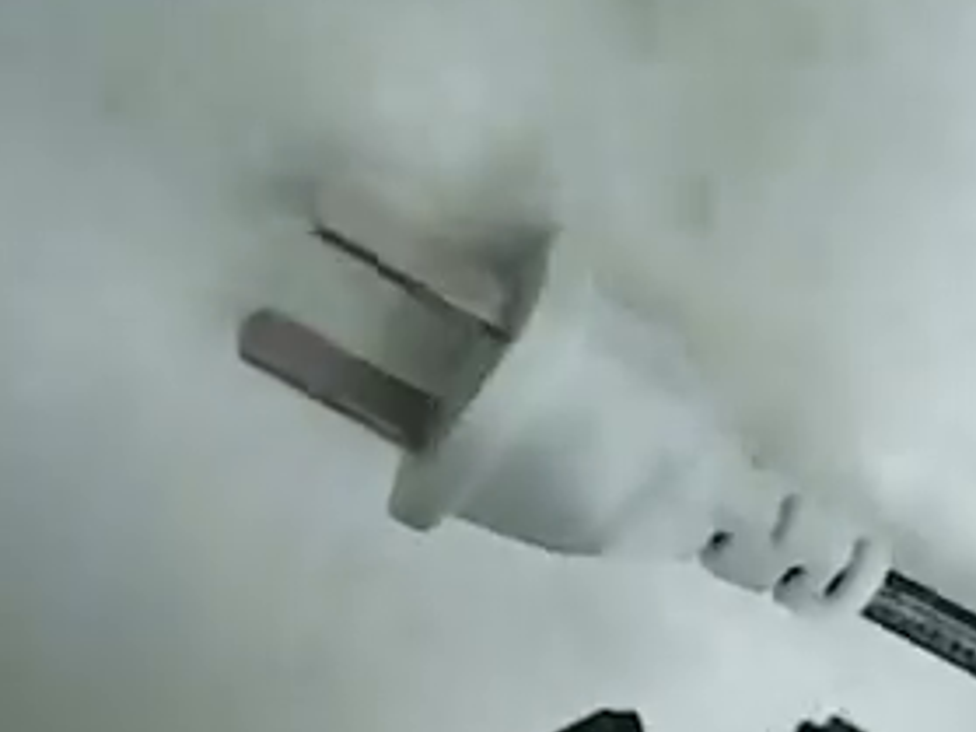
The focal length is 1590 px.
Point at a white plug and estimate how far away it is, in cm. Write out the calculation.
Position in the image: (578, 436)
Endpoints: (487, 526), (664, 328)
Size in the image = √((664 - 487)² + (526 - 328)²) = 266 px
Physical size ≈ 2.4 cm
Depth = focal length · physical size / size in the image = 1590 · 2.4 / 266 = 14.3 cm
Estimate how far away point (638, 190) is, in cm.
13.1
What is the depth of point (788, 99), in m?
0.125
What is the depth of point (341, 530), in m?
0.154
